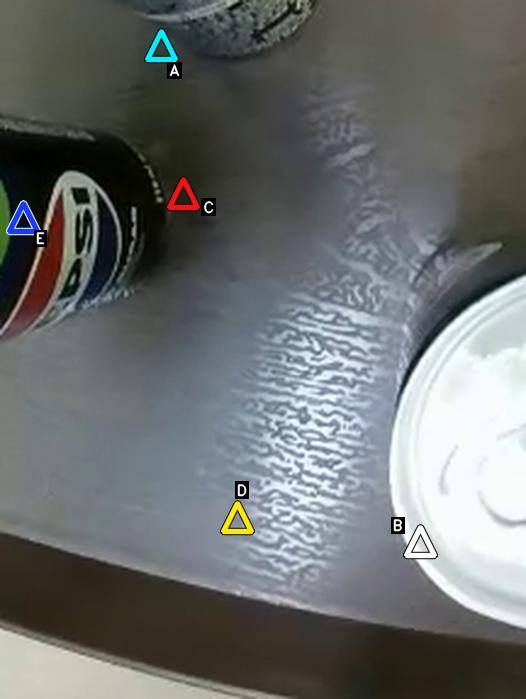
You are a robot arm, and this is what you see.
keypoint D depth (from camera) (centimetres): 25.2
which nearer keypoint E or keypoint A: keypoint E
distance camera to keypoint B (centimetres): 12.1
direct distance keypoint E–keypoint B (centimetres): 8.2
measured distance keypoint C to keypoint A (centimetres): 4.2
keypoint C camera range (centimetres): 23.9
